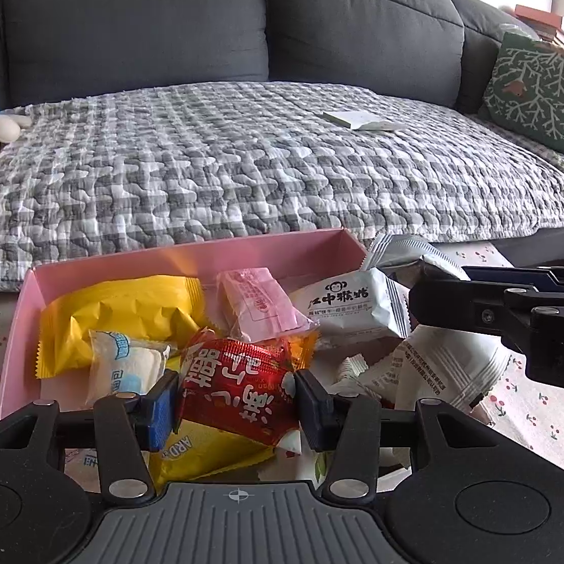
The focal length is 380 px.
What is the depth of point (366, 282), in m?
0.246
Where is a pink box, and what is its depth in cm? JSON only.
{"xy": [299, 258], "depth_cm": 30.5}
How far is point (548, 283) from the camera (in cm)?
12.0
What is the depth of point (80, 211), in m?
0.306
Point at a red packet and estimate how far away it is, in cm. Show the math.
Location: (237, 386)
Endpoints: (232, 432), (249, 344)
Size in pixels = √((249 − 232)² + (432 − 344)²) = 90 px
Real size ≈ 3.1 cm
Depth = focal length × real size ÷ size in pixels = 380 × 3.1 ÷ 90 = 13.1 cm
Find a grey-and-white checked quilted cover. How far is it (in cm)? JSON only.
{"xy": [192, 162], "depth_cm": 34.8}
